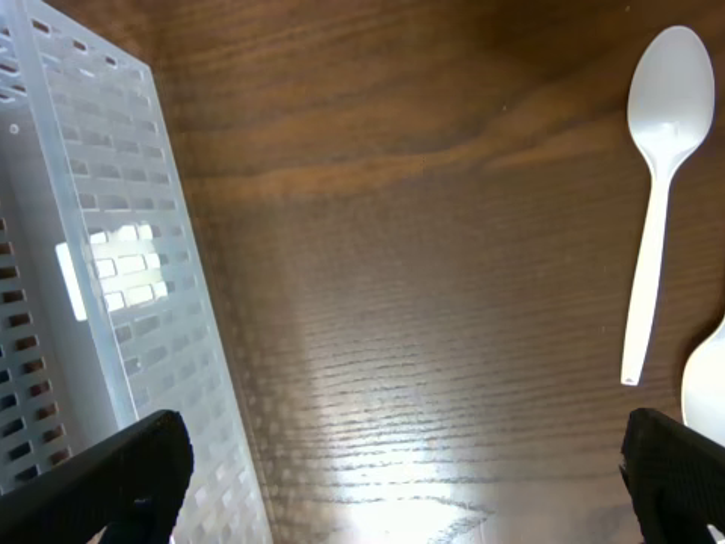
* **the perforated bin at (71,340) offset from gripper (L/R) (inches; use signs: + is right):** -7.5
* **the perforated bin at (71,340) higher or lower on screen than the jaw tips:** higher
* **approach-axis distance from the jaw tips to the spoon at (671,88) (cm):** 16.5
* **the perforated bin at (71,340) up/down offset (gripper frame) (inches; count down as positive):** +3.3
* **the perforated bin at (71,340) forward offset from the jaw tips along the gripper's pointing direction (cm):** 16.7
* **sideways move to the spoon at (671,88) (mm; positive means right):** +124
